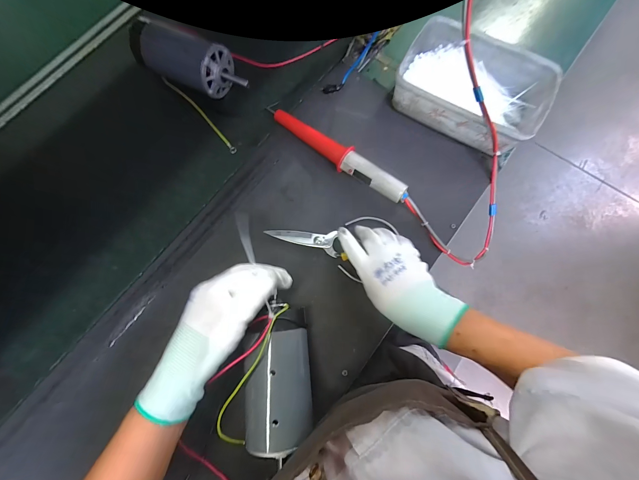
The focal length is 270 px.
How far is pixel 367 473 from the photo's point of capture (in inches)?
7.49

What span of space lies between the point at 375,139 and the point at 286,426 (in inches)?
17.39

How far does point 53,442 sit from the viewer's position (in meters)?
0.382

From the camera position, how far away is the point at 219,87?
1.537ft

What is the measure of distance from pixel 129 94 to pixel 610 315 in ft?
5.844

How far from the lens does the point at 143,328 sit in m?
0.403

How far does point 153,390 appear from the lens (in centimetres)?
23.4

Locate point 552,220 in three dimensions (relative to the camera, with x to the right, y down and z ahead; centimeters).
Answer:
(105.0, -8.9, 121.4)

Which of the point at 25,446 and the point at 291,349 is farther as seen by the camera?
the point at 25,446

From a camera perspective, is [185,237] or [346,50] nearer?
[185,237]

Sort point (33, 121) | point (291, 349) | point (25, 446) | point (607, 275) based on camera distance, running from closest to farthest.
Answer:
1. point (291, 349)
2. point (25, 446)
3. point (33, 121)
4. point (607, 275)

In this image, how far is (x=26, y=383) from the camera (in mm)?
392

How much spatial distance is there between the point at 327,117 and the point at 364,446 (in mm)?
455

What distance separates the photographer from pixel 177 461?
13.91 inches

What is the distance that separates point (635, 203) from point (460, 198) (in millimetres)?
1505

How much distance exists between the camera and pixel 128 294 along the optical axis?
410 mm

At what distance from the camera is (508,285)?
1.138m

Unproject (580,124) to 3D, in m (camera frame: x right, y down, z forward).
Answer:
(1.344, -0.595, 1.392)

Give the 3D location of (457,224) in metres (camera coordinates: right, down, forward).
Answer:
(0.218, -0.024, 0.428)

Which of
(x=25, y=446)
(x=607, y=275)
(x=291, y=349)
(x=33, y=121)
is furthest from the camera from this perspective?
(x=607, y=275)

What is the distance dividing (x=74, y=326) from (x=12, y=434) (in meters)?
0.159

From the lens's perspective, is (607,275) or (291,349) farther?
(607,275)

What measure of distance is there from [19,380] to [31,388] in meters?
0.025
